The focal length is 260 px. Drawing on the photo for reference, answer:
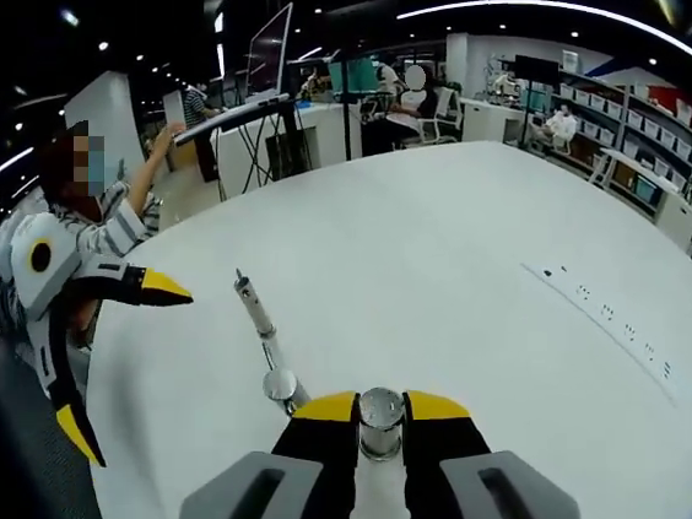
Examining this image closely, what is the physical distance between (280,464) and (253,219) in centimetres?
39.9

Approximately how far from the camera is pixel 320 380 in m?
0.184

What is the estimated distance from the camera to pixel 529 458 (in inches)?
4.12

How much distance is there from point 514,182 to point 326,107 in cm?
173.9

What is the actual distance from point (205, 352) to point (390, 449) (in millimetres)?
188

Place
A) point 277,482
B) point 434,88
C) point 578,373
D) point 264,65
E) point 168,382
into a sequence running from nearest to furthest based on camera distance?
point 277,482
point 578,373
point 168,382
point 264,65
point 434,88

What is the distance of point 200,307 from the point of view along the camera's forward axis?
0.260m

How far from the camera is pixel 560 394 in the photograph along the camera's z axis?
135mm

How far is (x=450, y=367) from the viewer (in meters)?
0.178

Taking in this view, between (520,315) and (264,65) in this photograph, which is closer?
(520,315)

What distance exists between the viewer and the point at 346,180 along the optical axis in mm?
486

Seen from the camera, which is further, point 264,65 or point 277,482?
point 264,65

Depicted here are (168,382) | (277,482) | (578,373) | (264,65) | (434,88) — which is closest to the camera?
(277,482)

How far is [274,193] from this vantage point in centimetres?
47.8

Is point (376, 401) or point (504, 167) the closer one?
point (376, 401)

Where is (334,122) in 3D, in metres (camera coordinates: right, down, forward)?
(-0.105, -1.051, 1.784)

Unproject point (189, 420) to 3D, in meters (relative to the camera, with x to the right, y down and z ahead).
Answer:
(-0.136, 0.130, 0.157)

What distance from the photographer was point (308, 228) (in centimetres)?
35.8

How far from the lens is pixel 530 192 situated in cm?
42.2

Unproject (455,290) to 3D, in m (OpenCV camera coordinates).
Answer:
(0.110, 0.030, 0.242)

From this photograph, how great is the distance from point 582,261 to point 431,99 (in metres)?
2.309

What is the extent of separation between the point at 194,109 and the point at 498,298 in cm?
355.2

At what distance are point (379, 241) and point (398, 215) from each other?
7.1cm
